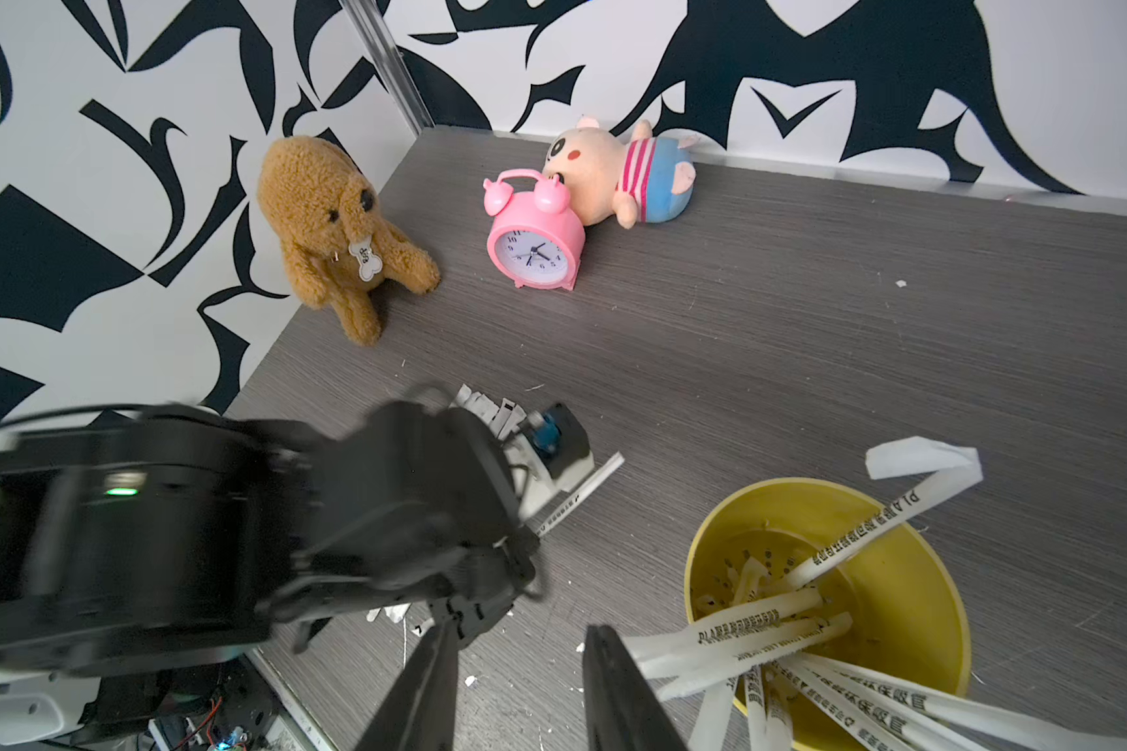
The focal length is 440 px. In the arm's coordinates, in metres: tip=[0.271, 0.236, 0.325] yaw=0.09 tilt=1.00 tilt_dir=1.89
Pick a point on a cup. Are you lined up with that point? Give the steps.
Cup: pixel (927, 612)
Where the gripper would land if lowered vertically: (662, 652)
Gap right in the image ≈ 0.137 m
Gap up in the image ≈ 0.016 m
Image right, in the arm's axes = (cos(yaw), sin(yaw)) = (cos(0.09), sin(0.09)) = (0.996, 0.090)
Image up, in the arm's axes = (-sin(yaw), cos(yaw)) = (-0.090, 0.996)
Move = gap right × image right + gap up × image up = 0.137 × (0.996, 0.090) + 0.016 × (-0.090, 0.996) = (0.135, 0.028) m
Goal = tip + move = (0.271, 0.236) + (0.135, 0.028) = (0.406, 0.264) m
Distance to move = √(0.135² + 0.028²) = 0.138 m
Lined up (within 0.02 m)? 0.138 ≥ 0.02, so no
